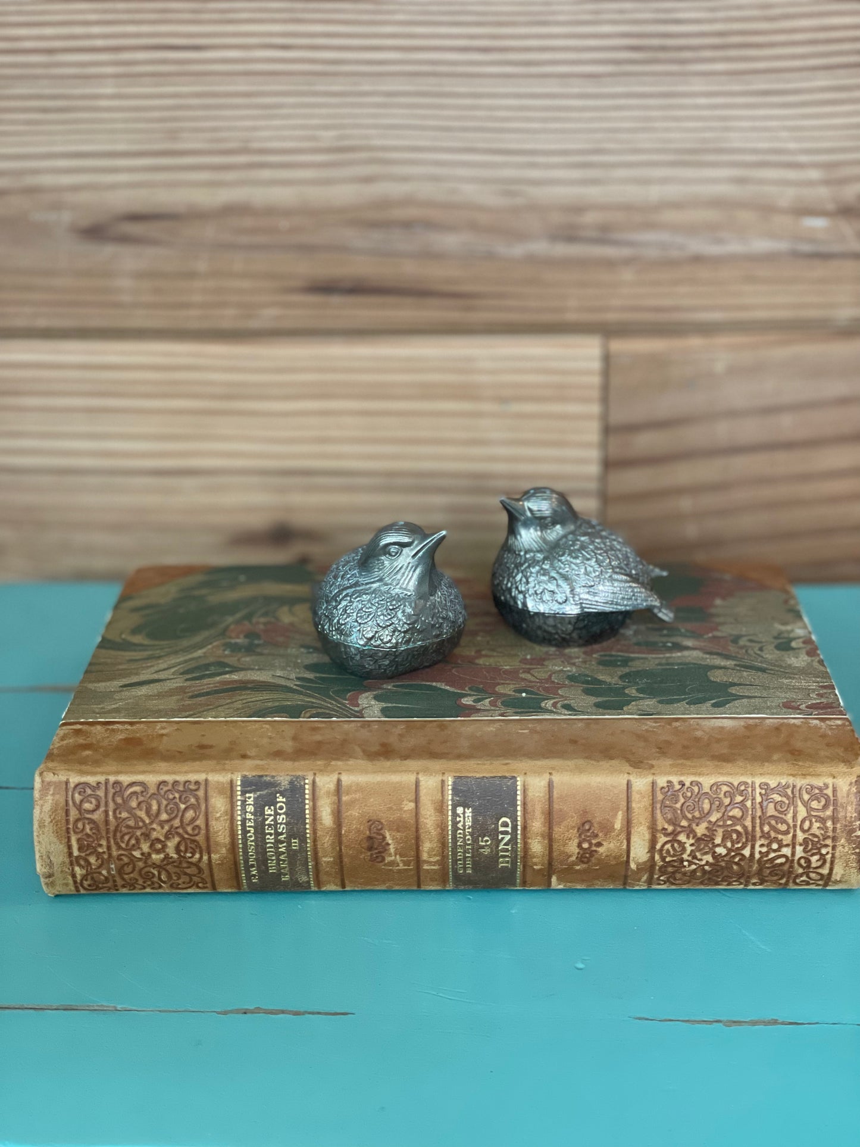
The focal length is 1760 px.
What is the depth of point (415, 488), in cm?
56.0
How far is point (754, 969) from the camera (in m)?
0.403
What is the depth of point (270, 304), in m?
0.541
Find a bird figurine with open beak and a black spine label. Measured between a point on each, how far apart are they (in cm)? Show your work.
Bird figurine with open beak: pixel (566, 574), depth ≈ 46.5 cm
Black spine label: pixel (484, 832), depth ≈ 42.2 cm
Offset across the image ≈ 6.6 cm
Depth offset = 46.5 - 42.2 = 4.3 cm
Distance = √(offset across the image² + depth offset²) = √(6.6² + 4.3²) = 7.9 cm
